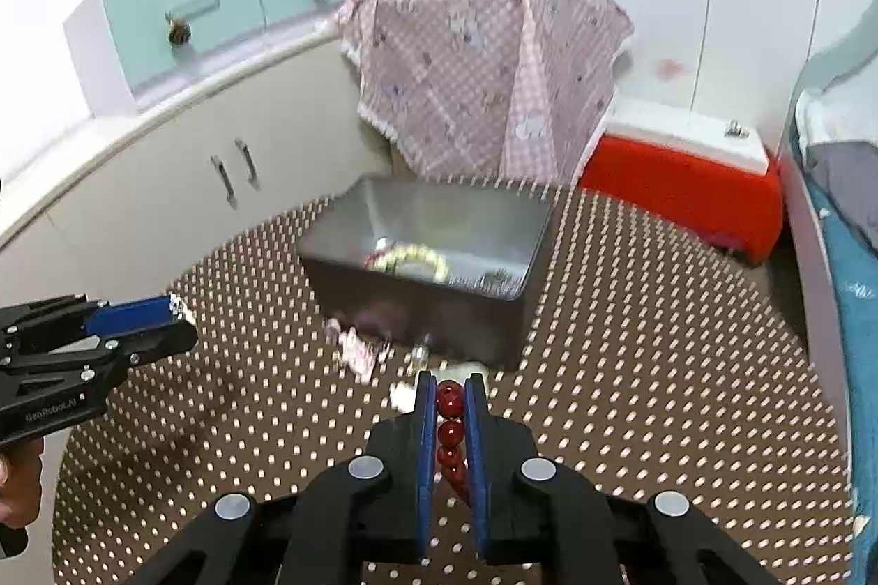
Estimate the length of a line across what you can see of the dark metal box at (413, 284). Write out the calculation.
True size: about 11.4 cm
Opposite edges: (398, 342), (442, 183)
Apparent size = sqrt((442 - 398)^2 + (342 - 183)^2) = 165 px
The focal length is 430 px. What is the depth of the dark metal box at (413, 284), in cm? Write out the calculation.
Depth = focal length * true size / apparent size = 430 * 11.4 / 165 = 29.7 cm
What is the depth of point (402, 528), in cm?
6.2
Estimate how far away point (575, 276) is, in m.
0.312
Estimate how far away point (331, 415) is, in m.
0.244
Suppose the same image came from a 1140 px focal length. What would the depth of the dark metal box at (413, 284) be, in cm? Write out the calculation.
Depth = focal length * true size / apparent size = 1140 * 11.4 / 165 = 78.8 cm
